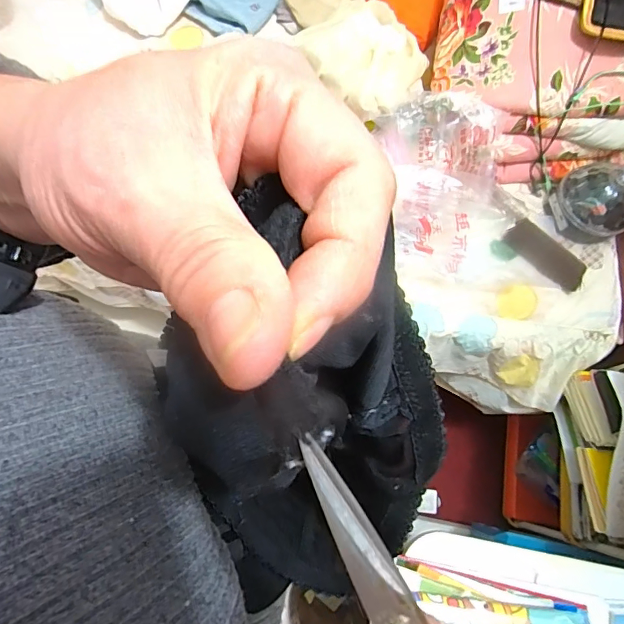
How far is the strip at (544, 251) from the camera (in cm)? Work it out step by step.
Edges: (511, 227), (581, 283)
Actual size ≈ 20.4 cm
Size in the image = √((581 - 511)² + (283 - 227)²) = 90 px
Focal length ≈ 430 px
Distance from the camera = focal length · actual size / size in the image = 430 · 20.4 / 90 = 97.5 cm
